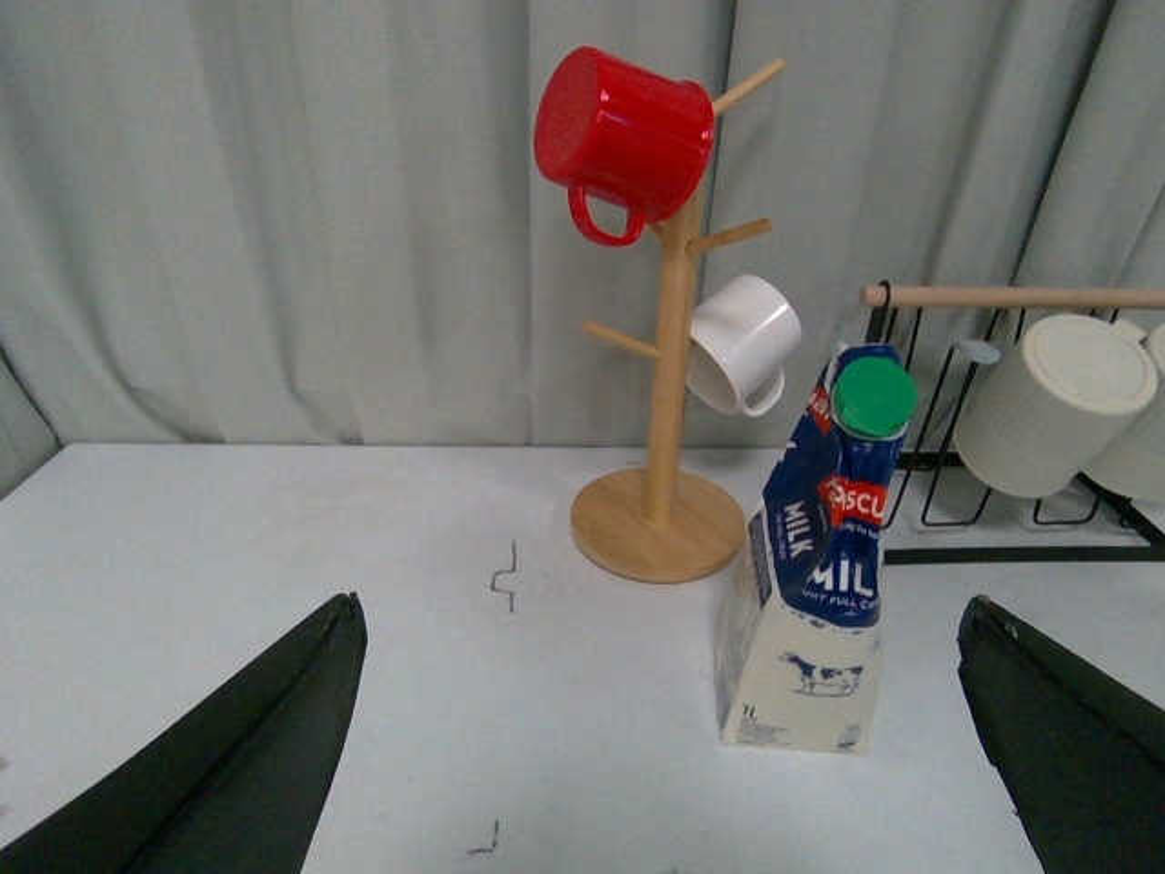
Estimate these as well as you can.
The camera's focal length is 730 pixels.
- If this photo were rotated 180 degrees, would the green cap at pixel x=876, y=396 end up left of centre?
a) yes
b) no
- a)
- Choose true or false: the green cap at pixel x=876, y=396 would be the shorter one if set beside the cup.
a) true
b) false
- a)
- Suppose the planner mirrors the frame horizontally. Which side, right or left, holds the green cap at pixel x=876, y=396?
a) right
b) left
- b)
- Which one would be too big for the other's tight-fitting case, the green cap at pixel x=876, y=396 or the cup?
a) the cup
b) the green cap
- a)
